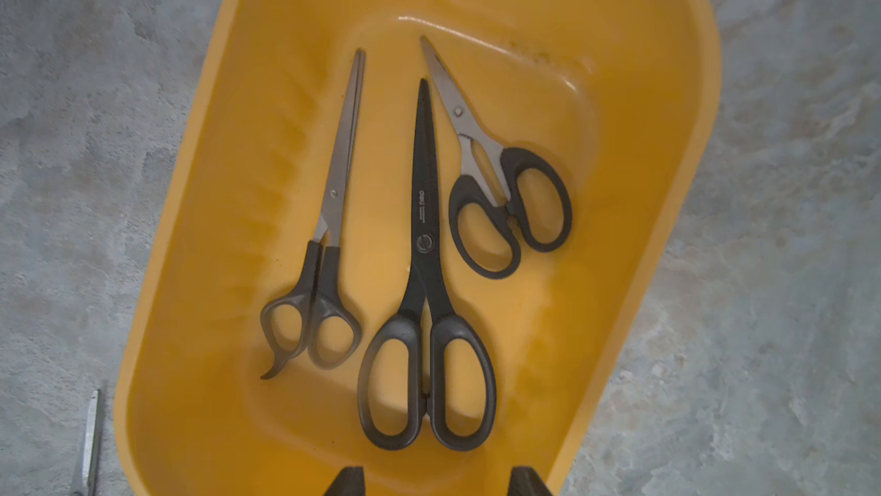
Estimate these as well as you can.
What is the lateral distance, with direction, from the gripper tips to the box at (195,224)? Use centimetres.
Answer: 9.6 to the left
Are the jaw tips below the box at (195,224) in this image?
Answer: yes
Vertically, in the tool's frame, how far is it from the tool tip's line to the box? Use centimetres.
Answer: 4.6 up
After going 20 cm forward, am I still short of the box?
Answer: no
